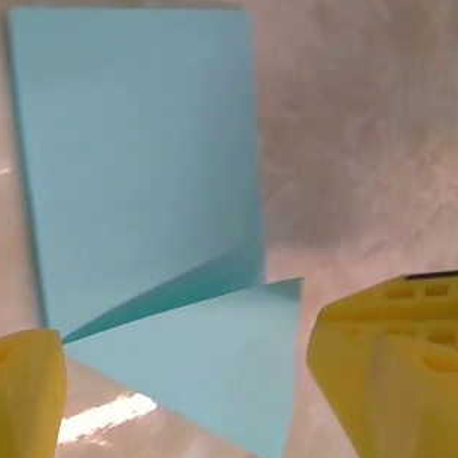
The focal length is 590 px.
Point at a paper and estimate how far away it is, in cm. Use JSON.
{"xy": [137, 97], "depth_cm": 20.0}
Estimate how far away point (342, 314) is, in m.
0.180
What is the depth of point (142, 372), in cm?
20.5
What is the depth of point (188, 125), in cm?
21.5
